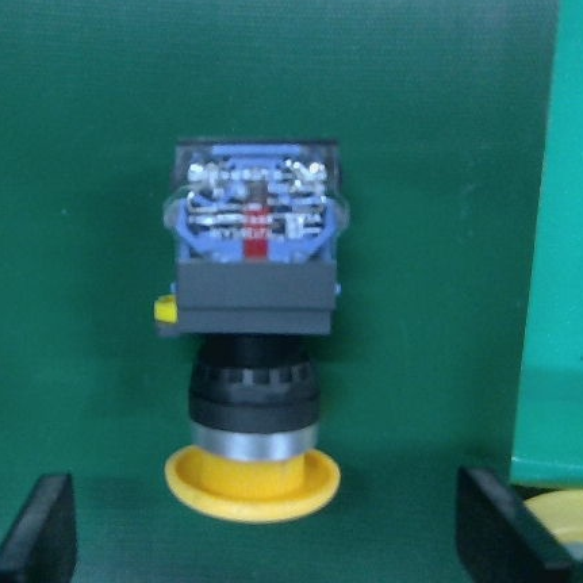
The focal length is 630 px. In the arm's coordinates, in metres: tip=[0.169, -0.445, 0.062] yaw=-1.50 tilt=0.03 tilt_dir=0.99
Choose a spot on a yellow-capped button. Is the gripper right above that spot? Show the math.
Yellow-capped button: pixel (254, 379)
Spot straight below the gripper: (261, 484)
Error right in the picture ≈ -0.002 m
Error up in the picture ≈ 0.036 m
Picture right, in the arm's axes = (cos(yaw), sin(yaw)) = (cos(-1.50), sin(-1.50)) = (0.071, -0.997)
Picture up, in the arm's axes = (-sin(yaw), cos(yaw)) = (0.997, 0.071)
Move = error right * picture right + error up * picture up = -0.002 * (0.071, -0.997) + 0.036 * (0.997, 0.071) = (0.036, 0.005) m
Goal = tip + move = (0.169, -0.445) + (0.036, 0.005) = (0.205, -0.440) m
Distance to move = sqrt(0.036^2 + 0.005^2) = 0.036 m
Lined up (within 0.02 m)? 0.036 >= 0.02, so no
